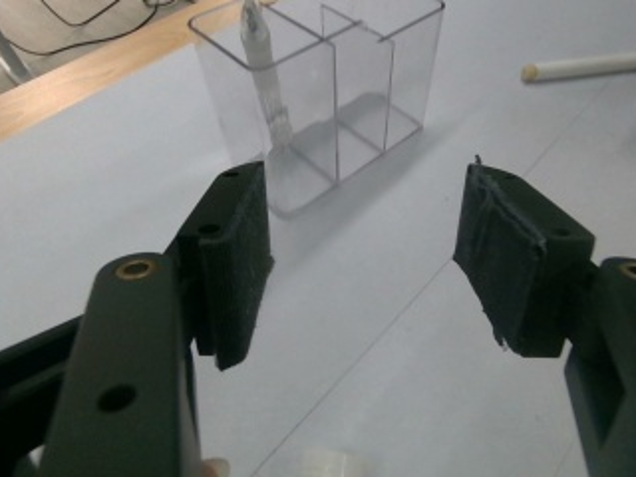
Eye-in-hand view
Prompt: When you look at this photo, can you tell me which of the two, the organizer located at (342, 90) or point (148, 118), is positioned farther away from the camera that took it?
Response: point (148, 118)

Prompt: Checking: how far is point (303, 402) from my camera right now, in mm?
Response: 196 mm

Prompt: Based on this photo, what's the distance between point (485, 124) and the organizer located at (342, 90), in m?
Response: 0.133 m

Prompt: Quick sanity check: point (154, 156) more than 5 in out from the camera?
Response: yes

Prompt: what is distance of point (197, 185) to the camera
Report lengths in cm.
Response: 28.2 cm

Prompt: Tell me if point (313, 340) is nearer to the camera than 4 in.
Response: no

